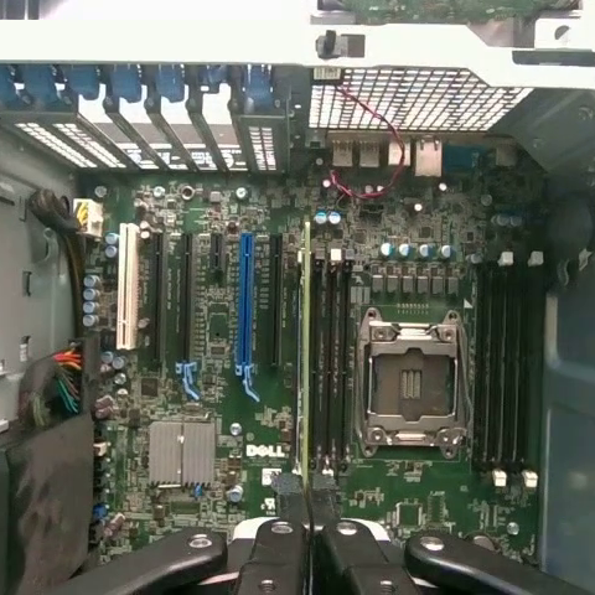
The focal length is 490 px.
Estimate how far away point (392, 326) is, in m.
0.337
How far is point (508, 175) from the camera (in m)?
0.340
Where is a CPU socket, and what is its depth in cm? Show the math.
Position in the image: (409, 405)
Opposite edges: (409, 445), (412, 324)
Apparent size = √((412 − 409)² + (445 − 324)²) = 121 px
Actual size ≈ 8.4 cm
Depth = focal length × actual size ÷ apparent size = 490 × 8.4 ÷ 121 = 34.0 cm
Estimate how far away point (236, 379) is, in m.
0.343
